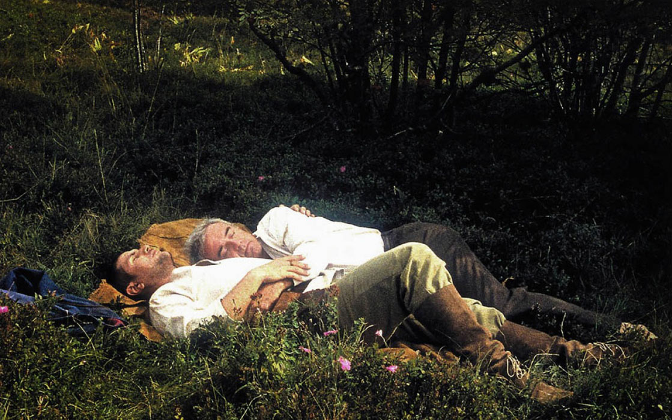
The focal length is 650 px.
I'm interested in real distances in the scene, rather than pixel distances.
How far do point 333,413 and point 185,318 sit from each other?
1.31 m

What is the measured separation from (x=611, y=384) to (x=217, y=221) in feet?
9.47

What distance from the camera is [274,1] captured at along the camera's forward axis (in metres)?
7.12

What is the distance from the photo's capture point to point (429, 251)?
405 centimetres

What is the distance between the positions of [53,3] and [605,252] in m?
8.24

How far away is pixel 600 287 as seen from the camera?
4953mm

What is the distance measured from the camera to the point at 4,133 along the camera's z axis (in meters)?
7.08

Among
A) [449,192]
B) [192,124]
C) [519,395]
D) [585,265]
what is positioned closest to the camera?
[519,395]

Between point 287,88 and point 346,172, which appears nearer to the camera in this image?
point 346,172

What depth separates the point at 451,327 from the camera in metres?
3.87

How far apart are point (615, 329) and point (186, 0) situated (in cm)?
768

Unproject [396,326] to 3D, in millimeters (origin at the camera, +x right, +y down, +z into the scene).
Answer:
(369, 711, 3947)

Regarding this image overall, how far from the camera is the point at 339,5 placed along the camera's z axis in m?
6.78

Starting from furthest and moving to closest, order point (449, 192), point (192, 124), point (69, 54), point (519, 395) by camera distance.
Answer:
point (69, 54) → point (192, 124) → point (449, 192) → point (519, 395)

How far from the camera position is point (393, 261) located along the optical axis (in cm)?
403

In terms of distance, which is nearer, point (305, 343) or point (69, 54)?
point (305, 343)

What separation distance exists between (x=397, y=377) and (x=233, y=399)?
34.2 inches

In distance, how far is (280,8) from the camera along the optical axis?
6766 mm

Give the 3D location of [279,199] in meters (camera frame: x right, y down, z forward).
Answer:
(-0.50, -0.09, 5.71)

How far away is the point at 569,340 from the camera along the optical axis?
4.30 m

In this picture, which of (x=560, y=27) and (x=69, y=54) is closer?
(x=560, y=27)

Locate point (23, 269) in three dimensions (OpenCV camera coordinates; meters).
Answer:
(-2.06, 0.39, 4.29)

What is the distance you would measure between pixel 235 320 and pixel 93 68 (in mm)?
6165
